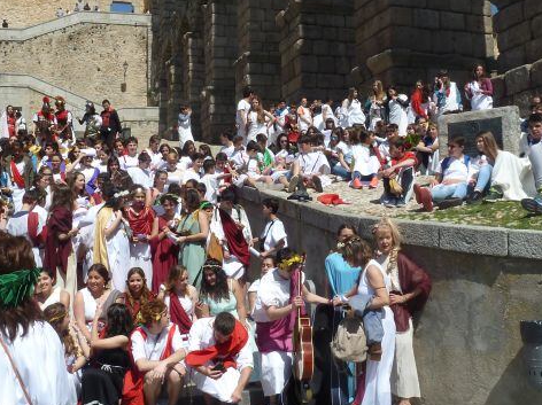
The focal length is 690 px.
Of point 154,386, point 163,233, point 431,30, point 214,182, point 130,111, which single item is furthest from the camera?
point 130,111

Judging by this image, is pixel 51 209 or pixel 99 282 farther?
pixel 51 209

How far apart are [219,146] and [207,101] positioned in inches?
185

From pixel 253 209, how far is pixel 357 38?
7535mm

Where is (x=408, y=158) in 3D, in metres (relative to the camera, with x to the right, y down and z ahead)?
(1.82, -0.58, 9.22)

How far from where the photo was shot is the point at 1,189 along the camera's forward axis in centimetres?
1040

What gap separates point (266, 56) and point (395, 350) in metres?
18.6

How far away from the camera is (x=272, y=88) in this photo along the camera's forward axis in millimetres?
23430

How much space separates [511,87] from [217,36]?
17152 mm

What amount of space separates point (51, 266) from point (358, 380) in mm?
4073

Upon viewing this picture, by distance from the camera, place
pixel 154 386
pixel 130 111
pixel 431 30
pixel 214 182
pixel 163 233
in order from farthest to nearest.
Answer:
pixel 130 111 → pixel 431 30 → pixel 214 182 → pixel 163 233 → pixel 154 386

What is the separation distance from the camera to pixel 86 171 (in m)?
12.3

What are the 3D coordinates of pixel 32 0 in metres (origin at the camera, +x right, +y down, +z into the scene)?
(-18.82, -15.96, 53.39)

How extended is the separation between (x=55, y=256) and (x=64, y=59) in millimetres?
35356

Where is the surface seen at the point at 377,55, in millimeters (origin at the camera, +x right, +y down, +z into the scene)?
(2427, -3367, 15733)

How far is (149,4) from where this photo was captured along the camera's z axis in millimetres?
52053

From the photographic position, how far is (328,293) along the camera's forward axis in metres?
6.81

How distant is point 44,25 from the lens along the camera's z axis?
40.7 metres

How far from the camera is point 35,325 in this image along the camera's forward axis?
291cm

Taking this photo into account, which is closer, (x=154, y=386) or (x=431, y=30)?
(x=154, y=386)

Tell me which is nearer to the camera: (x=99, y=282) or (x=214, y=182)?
(x=99, y=282)

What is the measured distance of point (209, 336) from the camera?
19.5ft

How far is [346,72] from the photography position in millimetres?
19910
